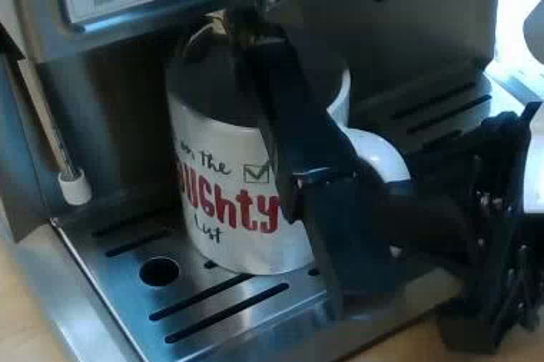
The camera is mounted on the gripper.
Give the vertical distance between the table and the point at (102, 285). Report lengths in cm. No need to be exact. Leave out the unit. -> 6
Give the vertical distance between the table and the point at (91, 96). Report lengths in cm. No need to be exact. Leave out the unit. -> 13
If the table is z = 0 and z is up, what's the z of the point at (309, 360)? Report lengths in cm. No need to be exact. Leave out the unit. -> 3
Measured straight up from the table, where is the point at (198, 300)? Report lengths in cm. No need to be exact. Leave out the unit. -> 6
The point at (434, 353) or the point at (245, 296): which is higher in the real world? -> point at (245, 296)
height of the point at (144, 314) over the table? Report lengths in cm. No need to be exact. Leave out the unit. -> 6
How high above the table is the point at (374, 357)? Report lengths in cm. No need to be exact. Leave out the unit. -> 0
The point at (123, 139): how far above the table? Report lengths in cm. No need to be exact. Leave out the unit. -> 10
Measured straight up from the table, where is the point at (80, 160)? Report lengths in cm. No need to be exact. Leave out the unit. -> 9
